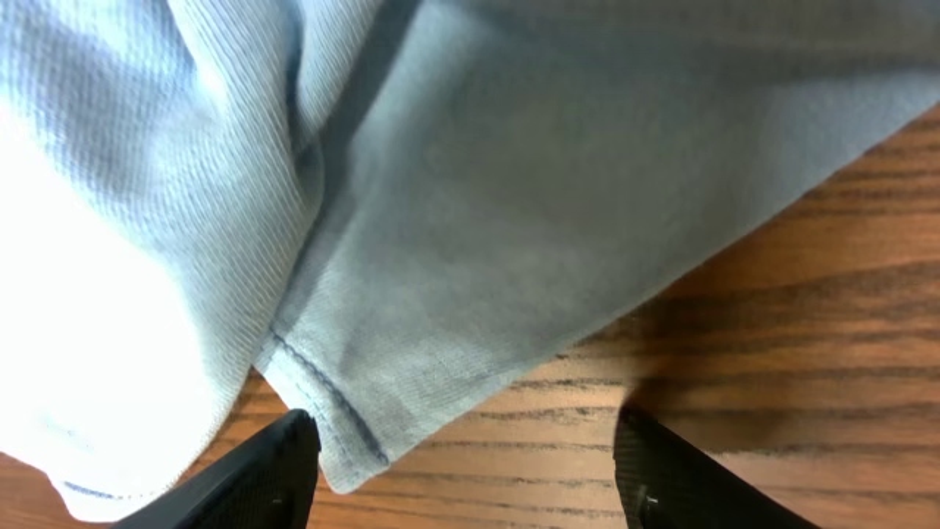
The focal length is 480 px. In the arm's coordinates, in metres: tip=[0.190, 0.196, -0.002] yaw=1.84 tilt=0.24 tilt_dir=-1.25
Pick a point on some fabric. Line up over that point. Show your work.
Fabric: at (354, 196)
Going straight down, the gripper lands at: (476, 404)
Gap right in the picture ≈ -0.024 m
Gap up in the picture ≈ 0.044 m
Picture right, in the arm's axes = (cos(yaw), sin(yaw)) = (cos(1.84), sin(1.84)) = (-0.266, 0.964)
Picture up, in the arm's axes = (-sin(yaw), cos(yaw)) = (-0.964, -0.266)
Move = gap right × picture right + gap up × picture up = -0.024 × (-0.266, 0.964) + 0.044 × (-0.964, -0.266) = (-0.036, -0.035) m
Target = tip + move = (0.190, 0.196) + (-0.036, -0.035) = (0.154, 0.161) m
Length of the move = √((-0.036)² + (-0.035)²) = 0.050 m
Lined up already (within 0.02 m)? 0.050 ≥ 0.02, so no
